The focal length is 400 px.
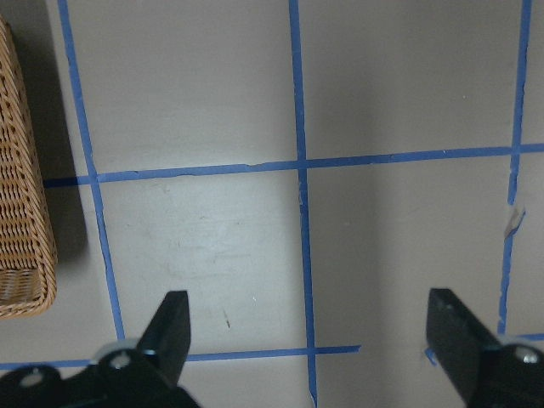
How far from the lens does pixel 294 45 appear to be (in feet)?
1.338

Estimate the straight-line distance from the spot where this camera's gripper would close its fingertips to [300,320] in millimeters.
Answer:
339

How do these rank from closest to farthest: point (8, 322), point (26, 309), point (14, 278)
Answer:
1. point (26, 309)
2. point (14, 278)
3. point (8, 322)

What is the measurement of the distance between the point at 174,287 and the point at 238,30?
0.296 metres

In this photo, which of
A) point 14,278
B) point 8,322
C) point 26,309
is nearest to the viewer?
point 26,309

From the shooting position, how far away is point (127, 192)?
44.3 cm

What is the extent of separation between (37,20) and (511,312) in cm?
62.1

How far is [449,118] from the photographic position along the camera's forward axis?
1.399ft

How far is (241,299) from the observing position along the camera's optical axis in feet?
1.560

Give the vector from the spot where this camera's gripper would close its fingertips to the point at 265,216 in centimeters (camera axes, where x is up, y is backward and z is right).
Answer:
(2.3, -29.1, -2.7)

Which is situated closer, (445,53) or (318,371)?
(445,53)

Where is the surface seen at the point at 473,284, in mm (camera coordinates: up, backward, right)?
(-98, -473, 231)

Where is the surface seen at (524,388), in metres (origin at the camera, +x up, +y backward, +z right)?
(-0.040, -0.086, 0.053)

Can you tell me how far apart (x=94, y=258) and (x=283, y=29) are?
0.331 meters

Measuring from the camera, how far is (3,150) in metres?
0.419

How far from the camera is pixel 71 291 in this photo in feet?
1.550

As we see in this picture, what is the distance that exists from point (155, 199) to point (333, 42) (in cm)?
25.4

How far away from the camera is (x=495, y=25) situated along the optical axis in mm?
406

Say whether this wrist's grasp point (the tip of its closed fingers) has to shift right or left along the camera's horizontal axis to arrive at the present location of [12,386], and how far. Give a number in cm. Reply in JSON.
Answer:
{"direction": "left", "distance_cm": 7.1}

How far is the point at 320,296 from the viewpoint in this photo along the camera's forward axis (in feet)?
1.557

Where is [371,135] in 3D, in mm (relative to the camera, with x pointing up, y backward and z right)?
(72, -430, 100)

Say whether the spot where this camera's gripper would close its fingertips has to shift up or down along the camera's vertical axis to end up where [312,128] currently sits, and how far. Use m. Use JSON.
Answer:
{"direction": "up", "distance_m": 0.118}

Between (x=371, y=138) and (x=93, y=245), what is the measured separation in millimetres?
338

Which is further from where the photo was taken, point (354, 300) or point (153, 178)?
point (354, 300)

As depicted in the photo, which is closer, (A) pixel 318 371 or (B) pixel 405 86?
(B) pixel 405 86

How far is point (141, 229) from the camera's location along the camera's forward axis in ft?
1.489

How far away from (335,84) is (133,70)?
0.211 metres
